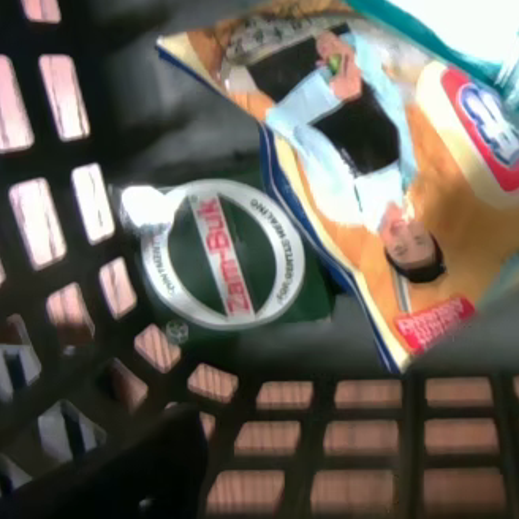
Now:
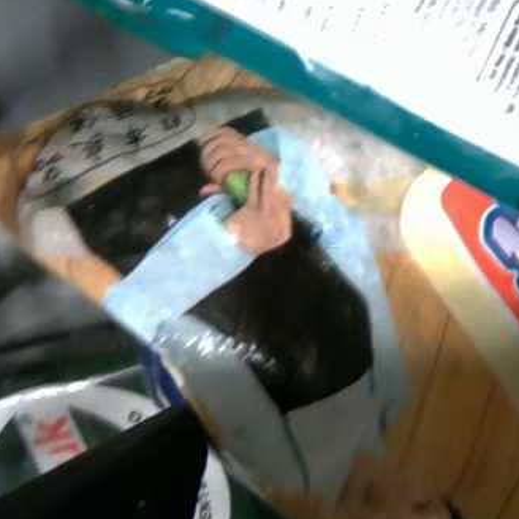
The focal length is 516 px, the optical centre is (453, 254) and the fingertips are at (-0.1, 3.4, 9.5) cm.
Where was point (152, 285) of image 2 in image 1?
[290, 109]
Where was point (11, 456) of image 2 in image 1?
[186, 225]
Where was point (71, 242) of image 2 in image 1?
[250, 85]
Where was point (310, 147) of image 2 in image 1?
[371, 45]
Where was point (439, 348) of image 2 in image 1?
[434, 154]
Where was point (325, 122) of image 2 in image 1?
[379, 31]
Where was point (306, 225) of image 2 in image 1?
[367, 85]
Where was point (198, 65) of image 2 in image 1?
out of view
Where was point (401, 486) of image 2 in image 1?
[409, 226]
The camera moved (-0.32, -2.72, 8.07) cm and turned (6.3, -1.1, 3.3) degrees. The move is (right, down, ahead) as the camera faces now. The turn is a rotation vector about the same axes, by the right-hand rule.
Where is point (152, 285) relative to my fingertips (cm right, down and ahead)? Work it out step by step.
In image 1: (290, 109)
Lens distortion: small
With the camera's turn undone = (290, 109) rotated by (-6.3, 1.1, -3.3) degrees = (298, 178)
Parallax in x = 298 - 152 = 146 px
Pixels from centre = 298 - 453 = -155 px
Depth = (focal length * move right - pixels from centre * move ahead) / parallax = (516 * (-0.32) - (-155) * 8.07) / 146 = (-165.12 - (-1250.85)) / 146 = 1085.73 / 146 = 7.4 cm
Right of the camera = (x - centre x) * depth / focal length = (152 - 453) * 7.4 / 516 = -4.3 cm
Down from the camera = (y - centre y) * depth / focal length = (285 - 254) * 7.4 / 516 = 0.4 cm
From the fingertips = (right, down, depth) - fingertips = (-4.3, 0.4, 7.4) - (-0.1, 3.4, 9.5) = (-4.2, -3.0, -2.1) cm
Between the fingers? no
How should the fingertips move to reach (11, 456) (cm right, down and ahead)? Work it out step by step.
In image 1: (186, 225)
Lens distortion: small
With the camera's turn undone = (186, 225) rotated by (-6.3, 1.1, -3.3) degrees = (198, 297)
Parallax in x = 198 - 11 = 187 px
Pixels from centre = 198 - 453 = -255 px
Depth = (focal length * move right - pixels from centre * move ahead) / parallax = (516 * (-0.32) - (-255) * 8.07) / 187 = (-165.12 - (-2057.85)) / 187 = 1892.73 / 187 = 10.1 cm
Right of the camera: about -8.8 cm
Down from the camera: about 4.1 cm
From the fingertips = (right, down, depth) - fingertips = (-8.8, 4.1, 10.1) - (-0.1, 3.4, 9.5) = (-8.7, 0.7, 0.6) cm
Between the fingers? no
